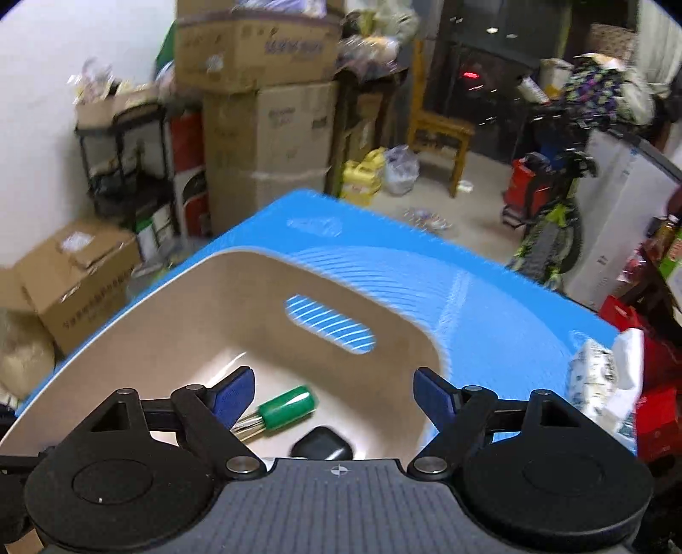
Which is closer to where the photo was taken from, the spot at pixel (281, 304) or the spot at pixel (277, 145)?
the spot at pixel (281, 304)
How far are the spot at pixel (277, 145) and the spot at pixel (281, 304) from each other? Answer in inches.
around 29.8 in
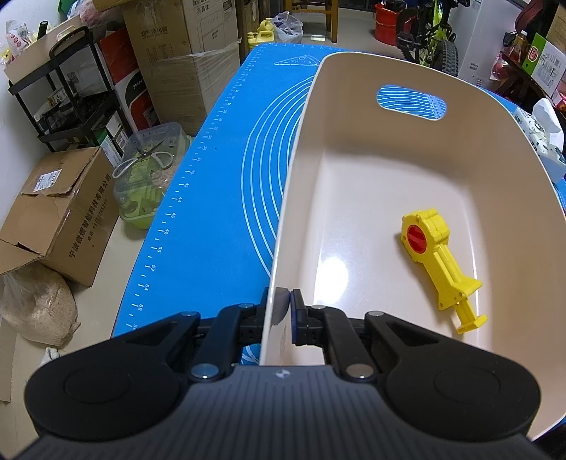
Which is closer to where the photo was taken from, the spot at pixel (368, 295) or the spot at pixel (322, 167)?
the spot at pixel (368, 295)
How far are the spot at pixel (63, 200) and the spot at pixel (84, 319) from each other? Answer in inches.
around 14.4 in
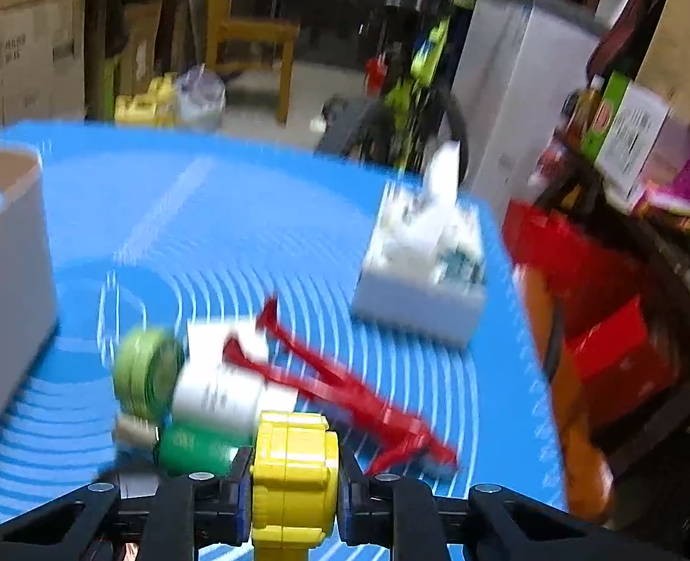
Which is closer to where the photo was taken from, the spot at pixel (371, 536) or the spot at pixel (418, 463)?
the spot at pixel (371, 536)
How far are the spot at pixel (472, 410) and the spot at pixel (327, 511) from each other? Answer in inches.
around 8.2 in
